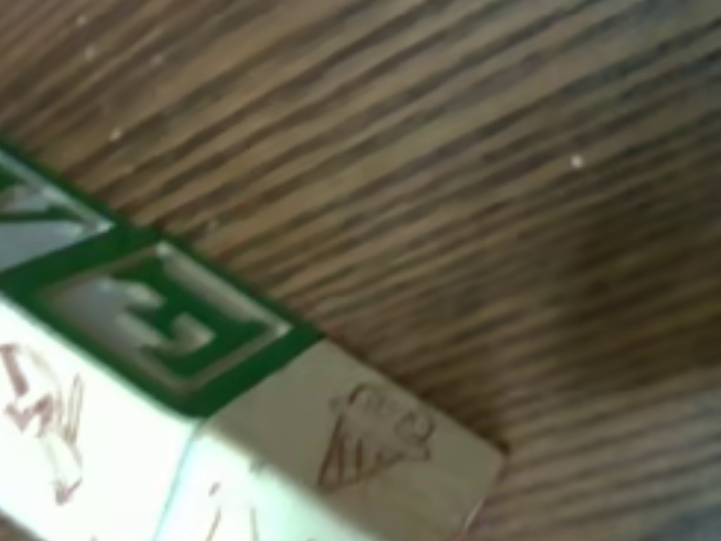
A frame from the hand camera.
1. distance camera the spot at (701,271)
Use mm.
About 108 millimetres.
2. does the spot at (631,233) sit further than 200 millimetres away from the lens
No.
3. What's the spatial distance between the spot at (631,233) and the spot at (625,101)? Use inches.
About 0.6 inches.
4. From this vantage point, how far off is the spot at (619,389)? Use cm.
About 11.7 centimetres.
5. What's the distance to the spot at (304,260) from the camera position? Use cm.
About 13.5 centimetres.
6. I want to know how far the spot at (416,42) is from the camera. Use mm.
About 117 millimetres.
